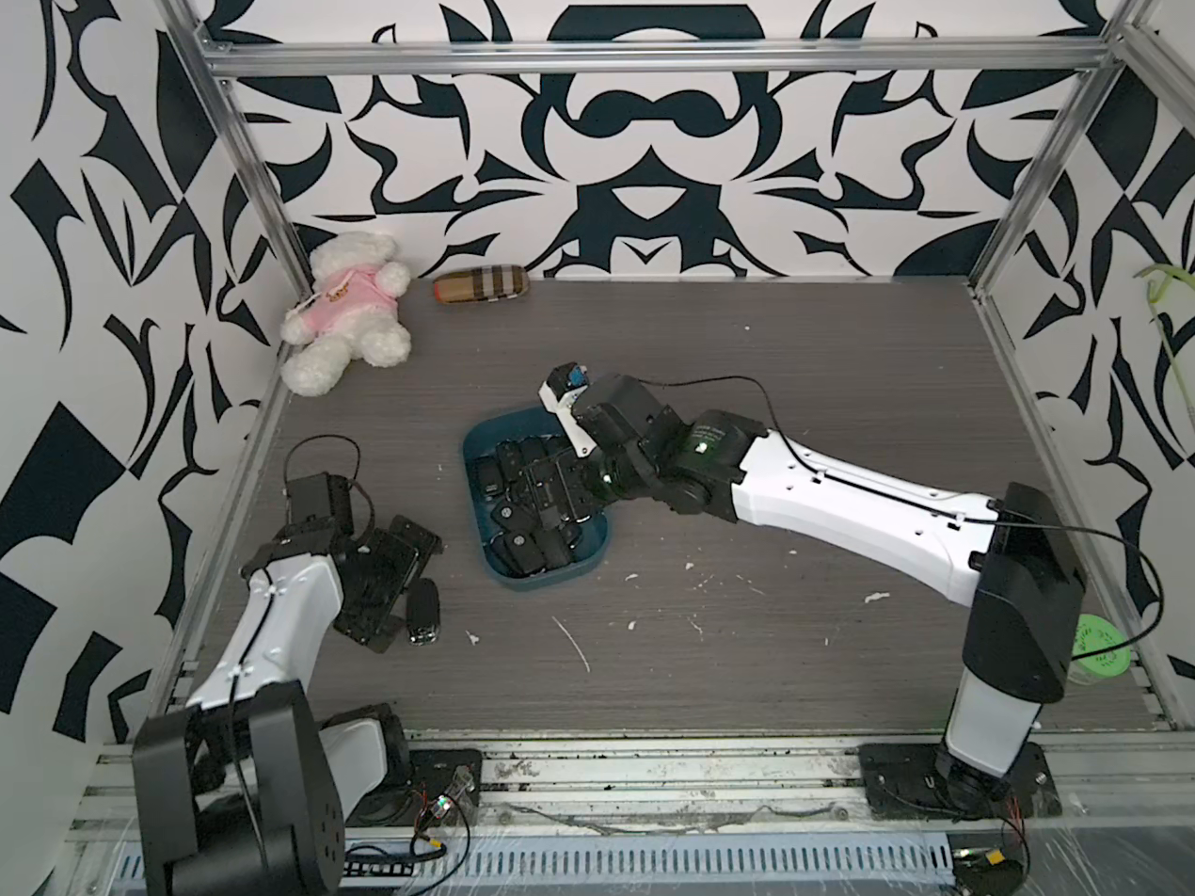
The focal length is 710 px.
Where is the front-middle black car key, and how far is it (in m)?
(491, 477), 0.962 m
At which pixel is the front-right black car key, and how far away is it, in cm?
(556, 544), 90.1 cm
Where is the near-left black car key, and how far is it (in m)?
(422, 612), 0.864 m
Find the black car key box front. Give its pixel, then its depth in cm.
(512, 552), 89.1 cm
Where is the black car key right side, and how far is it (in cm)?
(579, 504), 69.3 cm
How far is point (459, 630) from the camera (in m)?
0.862
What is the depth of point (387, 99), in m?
0.999
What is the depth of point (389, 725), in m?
0.681
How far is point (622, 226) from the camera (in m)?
1.181
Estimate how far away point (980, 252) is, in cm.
123.2
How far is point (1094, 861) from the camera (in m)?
0.716
